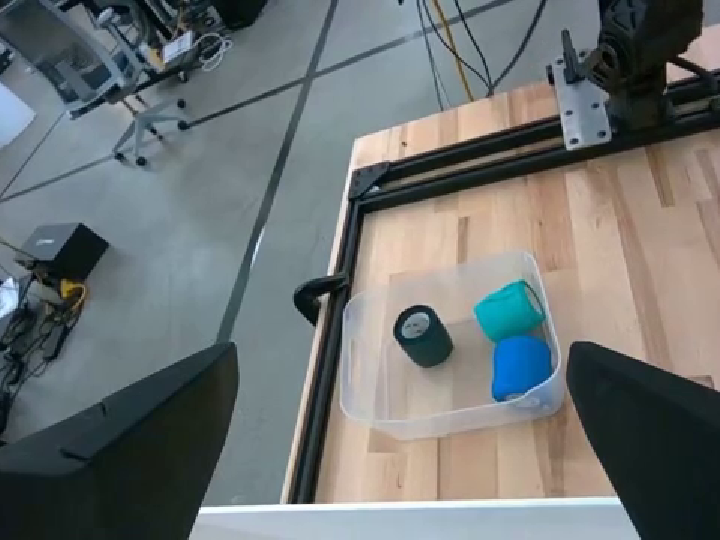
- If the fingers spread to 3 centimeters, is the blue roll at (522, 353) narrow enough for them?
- No.
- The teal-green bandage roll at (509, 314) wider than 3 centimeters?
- Yes.
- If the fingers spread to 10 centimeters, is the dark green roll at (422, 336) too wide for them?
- No.
